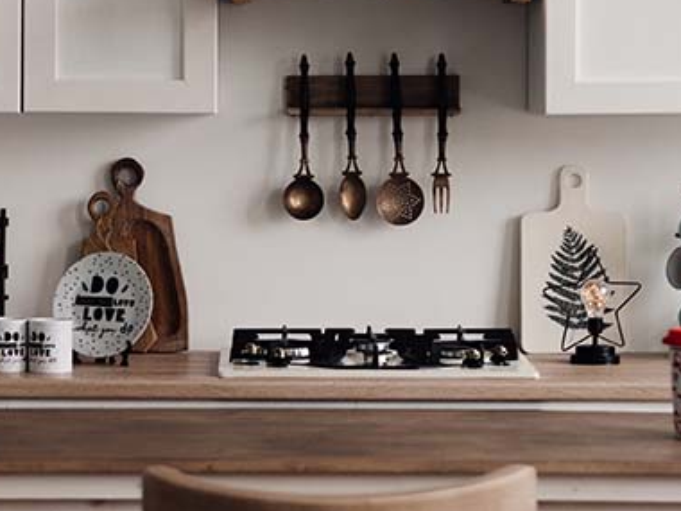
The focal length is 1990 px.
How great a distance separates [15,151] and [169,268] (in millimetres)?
422

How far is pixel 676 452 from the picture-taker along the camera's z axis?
2.64m

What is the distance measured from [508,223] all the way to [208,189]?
654mm

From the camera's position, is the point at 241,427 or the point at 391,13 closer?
the point at 241,427

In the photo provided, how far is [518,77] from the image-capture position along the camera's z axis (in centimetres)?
433

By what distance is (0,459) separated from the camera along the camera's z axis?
2524 millimetres

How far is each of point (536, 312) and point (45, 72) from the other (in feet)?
3.89

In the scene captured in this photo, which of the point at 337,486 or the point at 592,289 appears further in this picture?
the point at 592,289

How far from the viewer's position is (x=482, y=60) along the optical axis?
4.33 m

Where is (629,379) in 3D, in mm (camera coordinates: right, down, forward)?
(553, 238, 3863)

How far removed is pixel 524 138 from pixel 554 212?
0.17 meters

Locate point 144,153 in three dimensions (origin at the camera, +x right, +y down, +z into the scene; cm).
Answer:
(-43, -22, 430)

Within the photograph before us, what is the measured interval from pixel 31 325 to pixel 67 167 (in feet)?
1.68

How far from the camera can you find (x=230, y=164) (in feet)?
14.1

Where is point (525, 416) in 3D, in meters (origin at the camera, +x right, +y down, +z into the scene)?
(0.28, 0.24, 3.02)

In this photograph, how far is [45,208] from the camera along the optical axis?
14.1ft

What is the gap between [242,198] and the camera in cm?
431

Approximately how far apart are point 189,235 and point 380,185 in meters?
0.43

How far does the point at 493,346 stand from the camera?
158 inches

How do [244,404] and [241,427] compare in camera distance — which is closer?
[241,427]

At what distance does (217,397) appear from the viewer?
12.3 feet
